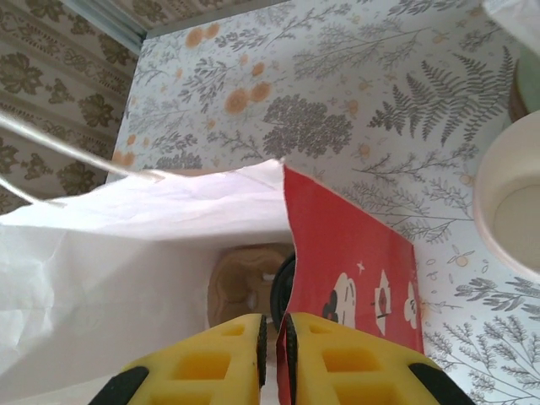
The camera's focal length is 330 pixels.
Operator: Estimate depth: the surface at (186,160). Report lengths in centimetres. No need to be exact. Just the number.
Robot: 51
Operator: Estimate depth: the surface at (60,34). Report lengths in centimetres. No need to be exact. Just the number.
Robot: 59
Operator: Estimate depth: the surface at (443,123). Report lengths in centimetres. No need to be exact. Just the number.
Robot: 33
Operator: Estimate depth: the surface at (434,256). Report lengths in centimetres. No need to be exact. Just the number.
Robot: 31
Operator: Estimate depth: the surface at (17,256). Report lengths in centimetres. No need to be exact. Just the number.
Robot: 20
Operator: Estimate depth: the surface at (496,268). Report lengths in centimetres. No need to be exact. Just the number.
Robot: 28
